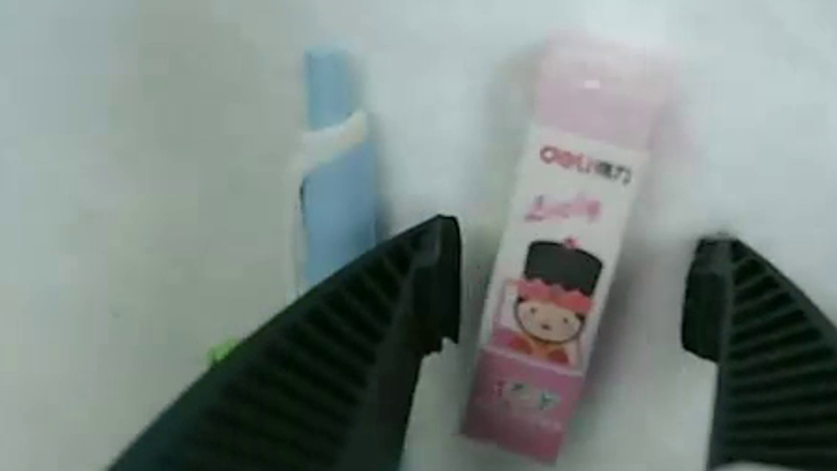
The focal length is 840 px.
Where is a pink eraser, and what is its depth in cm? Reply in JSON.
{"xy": [602, 92], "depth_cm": 12.7}
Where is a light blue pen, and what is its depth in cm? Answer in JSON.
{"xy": [337, 167], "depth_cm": 14.2}
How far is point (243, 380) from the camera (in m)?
0.096
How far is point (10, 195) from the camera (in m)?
0.159
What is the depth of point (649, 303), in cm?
14.1
